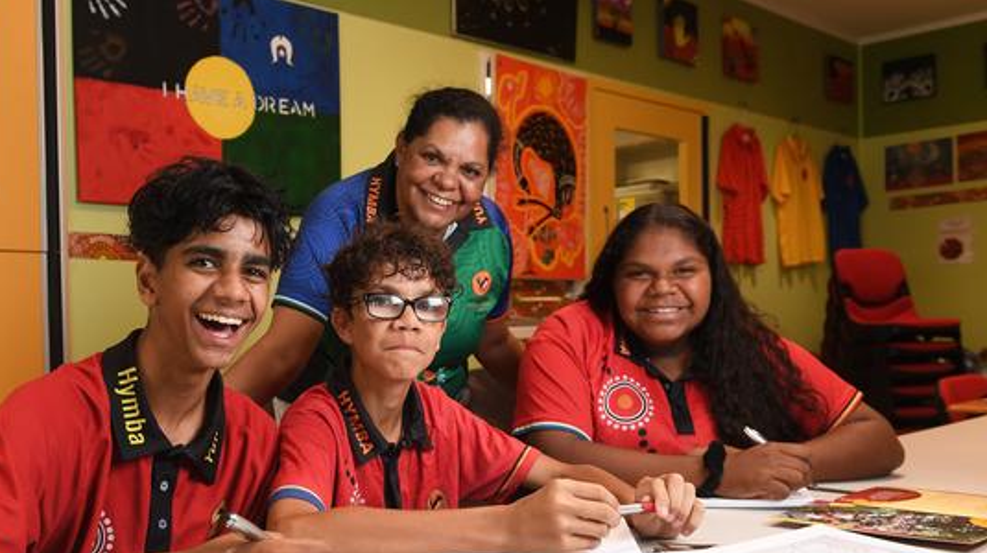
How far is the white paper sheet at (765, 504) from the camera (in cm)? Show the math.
Endpoints: (706, 507), (817, 496)
Real span ≈ 17.8 cm
Span in the image = √((817 - 706)² + (507 - 496)²) = 112 px
Focal length ≈ 890 px
Distance from the camera = focal length × real span / span in the image = 890 × 17.8 / 112 = 141.4 cm
